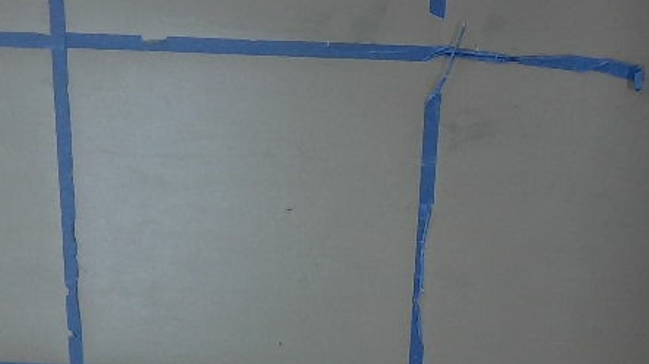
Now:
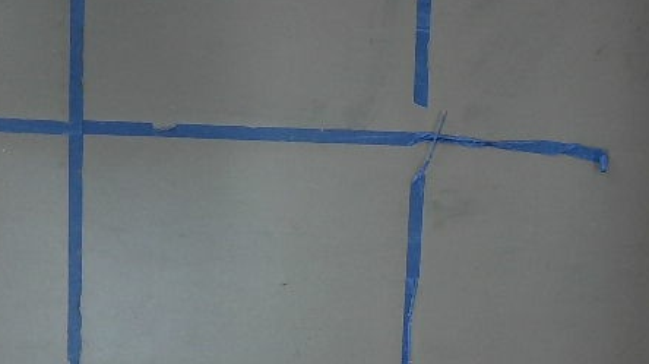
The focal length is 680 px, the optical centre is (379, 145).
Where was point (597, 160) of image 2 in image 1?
[631, 77]
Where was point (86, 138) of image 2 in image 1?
[70, 52]
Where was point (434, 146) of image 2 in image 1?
[452, 62]
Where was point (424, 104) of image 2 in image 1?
[441, 15]
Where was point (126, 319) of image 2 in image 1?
[124, 245]
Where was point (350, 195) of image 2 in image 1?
[359, 115]
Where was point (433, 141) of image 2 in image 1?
[451, 55]
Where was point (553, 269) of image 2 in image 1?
[577, 195]
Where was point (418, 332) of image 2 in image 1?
[432, 260]
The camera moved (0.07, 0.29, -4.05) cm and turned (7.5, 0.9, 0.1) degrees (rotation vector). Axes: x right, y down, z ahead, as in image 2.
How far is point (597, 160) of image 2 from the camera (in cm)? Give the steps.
In image 1: (631, 77)
Lens distortion: small
Corrected for the turn = (631, 77) rotated by (-7.5, -0.9, -0.1) degrees = (618, 166)
Shift in x = 618 - 597 = 21 px
Pixels from centre = 618 - 379 = 239 px
Depth = (focal length * move right - pixels from centre * move ahead) / shift = (680 * 0.07 - 239 * (-4.05)) / 21 = (47.6 - (-967.95)) / 21 = 1015.55 / 21 = 48.4 cm
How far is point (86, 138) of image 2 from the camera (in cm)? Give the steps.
In image 1: (70, 52)
Lens distortion: small
Corrected for the turn = (70, 52) rotated by (-7.5, -0.9, -0.1) degrees = (60, 142)
Shift in x = 60 - 86 = -26 px
Pixels from centre = 60 - 379 = -319 px
Depth = (focal length * move right - pixels from centre * move ahead) / shift = (680 * 0.07 - (-319) * (-4.05)) / (-26) = (47.6 - 1291.95) / (-26) = -1244.35 / (-26) = 47.9 cm
